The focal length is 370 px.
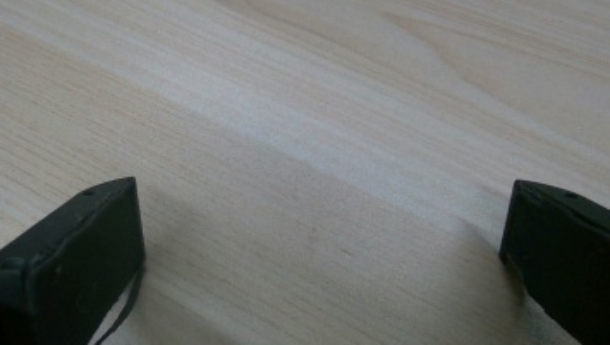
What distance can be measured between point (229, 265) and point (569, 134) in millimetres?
111

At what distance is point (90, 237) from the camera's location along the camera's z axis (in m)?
0.060

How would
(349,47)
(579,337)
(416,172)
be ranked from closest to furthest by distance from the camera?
1. (579,337)
2. (416,172)
3. (349,47)

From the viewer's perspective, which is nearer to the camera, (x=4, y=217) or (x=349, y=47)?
(x=4, y=217)

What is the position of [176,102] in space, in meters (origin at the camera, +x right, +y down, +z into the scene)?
(-0.042, -0.023, 0.119)

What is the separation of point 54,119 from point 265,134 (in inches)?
2.66

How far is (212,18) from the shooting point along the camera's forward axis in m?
0.136

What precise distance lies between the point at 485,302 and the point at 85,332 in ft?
0.294

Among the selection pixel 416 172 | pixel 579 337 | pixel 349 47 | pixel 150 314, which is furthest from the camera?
pixel 349 47

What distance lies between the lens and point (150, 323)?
90 millimetres

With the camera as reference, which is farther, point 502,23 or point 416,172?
point 502,23

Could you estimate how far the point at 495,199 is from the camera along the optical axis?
0.109 meters

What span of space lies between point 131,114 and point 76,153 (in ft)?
0.066

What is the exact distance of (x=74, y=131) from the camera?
0.368 feet

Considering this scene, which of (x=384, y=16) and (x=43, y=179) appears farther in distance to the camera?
(x=384, y=16)

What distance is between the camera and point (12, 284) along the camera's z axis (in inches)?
1.87

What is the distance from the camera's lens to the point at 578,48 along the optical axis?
0.446 feet

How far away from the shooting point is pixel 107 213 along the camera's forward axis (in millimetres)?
66

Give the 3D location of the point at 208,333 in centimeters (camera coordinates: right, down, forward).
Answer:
(-2.3, 3.9, 9.0)

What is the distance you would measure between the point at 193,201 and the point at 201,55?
0.054 m

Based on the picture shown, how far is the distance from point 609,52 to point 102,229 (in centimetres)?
16.8

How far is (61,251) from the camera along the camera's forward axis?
0.053m

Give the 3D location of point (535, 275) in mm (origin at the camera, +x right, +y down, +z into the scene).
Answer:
(48, 21, 80)
